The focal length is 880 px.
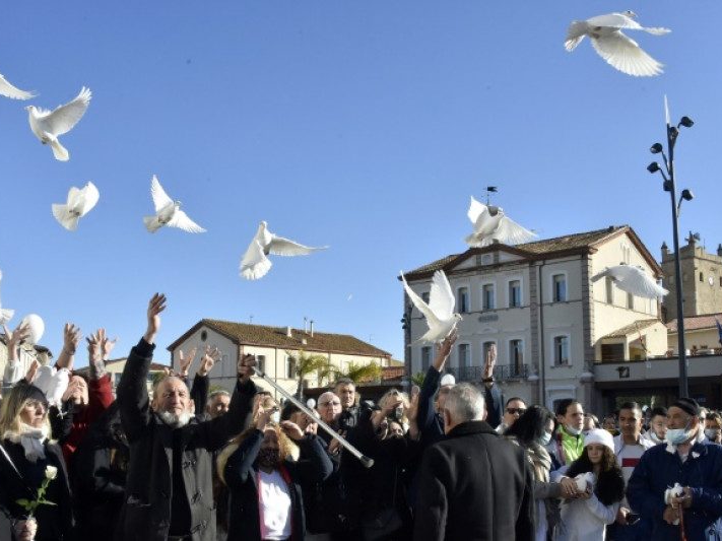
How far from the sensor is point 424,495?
4.16 metres

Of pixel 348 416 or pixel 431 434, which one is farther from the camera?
pixel 348 416

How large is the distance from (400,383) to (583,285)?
42.0ft

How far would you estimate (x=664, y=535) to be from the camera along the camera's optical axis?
5.39 meters

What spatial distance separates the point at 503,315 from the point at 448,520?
41187 millimetres

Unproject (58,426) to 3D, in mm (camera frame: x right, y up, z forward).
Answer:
(-1871, -969, 5528)

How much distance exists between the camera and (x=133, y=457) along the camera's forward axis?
4.58 metres

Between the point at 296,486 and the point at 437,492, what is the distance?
4.14 ft

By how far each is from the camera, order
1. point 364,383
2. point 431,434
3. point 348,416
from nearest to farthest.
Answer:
point 431,434
point 348,416
point 364,383

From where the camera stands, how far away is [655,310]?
47.3 meters

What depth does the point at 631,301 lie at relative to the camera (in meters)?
44.7

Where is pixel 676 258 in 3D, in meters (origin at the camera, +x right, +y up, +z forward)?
(5.84, 0.23, 15.98)

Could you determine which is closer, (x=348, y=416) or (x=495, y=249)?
(x=348, y=416)

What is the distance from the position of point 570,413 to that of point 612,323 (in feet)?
124

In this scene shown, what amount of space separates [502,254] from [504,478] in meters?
41.6

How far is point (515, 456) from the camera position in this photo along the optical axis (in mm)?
4479

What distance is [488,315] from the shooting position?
4539 cm

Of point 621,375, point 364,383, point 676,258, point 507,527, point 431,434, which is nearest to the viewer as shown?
point 507,527

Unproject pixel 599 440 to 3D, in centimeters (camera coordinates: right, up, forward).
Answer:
(160, -114, 583)

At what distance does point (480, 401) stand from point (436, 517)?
25.9 inches

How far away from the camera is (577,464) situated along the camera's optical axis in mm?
5960

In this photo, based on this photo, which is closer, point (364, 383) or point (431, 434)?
point (431, 434)

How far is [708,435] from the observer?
880 centimetres
